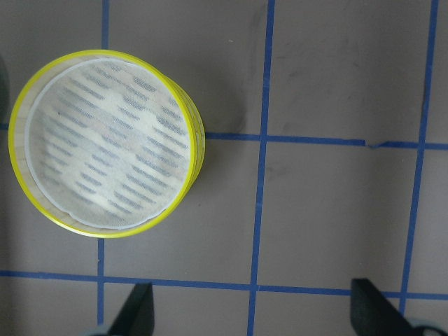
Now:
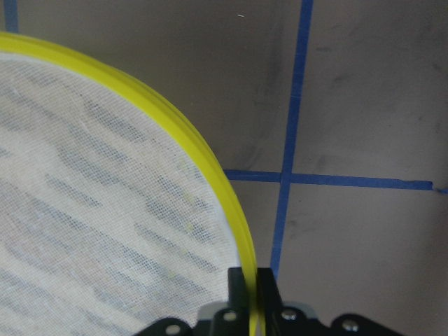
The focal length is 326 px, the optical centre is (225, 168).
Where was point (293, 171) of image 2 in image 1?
[268, 134]
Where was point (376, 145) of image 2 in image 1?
[322, 115]
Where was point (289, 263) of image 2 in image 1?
[270, 198]
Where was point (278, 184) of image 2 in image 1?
[259, 142]
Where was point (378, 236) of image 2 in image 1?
[331, 180]
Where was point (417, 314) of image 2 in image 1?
[369, 243]
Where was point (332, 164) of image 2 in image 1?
[293, 128]
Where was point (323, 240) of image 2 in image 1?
[292, 182]
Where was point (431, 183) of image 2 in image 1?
[364, 140]
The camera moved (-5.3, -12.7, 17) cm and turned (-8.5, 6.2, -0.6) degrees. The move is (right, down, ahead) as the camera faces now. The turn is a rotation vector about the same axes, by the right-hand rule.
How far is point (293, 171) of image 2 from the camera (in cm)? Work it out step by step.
Match in image 1: (268, 134)
Lens distortion: small
Corrected for the turn = (268, 134) rotated by (8.5, -6.2, 0.6) degrees = (234, 85)
Disparity in y = 85 - 171 = -86 px
Pixels from centre = 85 - 168 = -83 px
Depth = (focal length * move down - pixels from centre * move ahead) / disparity = (326 * (-12.7) - (-83) * 17) / (-86) = (-4140.2 - (-1411)) / (-86) = -2729.2 / (-86) = 31.7 cm
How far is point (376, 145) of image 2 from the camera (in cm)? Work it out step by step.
Match in image 1: (322, 115)
Lens distortion: small
Corrected for the turn = (322, 115) rotated by (8.5, -6.2, 0.6) degrees = (288, 67)
Disparity in x = 288 - 376 = -88 px
Pixels from centre = 288 - 225 = 63 px
Depth = (focal length * move right - pixels from centre * move ahead) / disparity = (326 * (-5.3) - 63 * 17) / (-88) = (-1727.8 - 1071) / (-88) = -2798.8 / (-88) = 31.8 cm
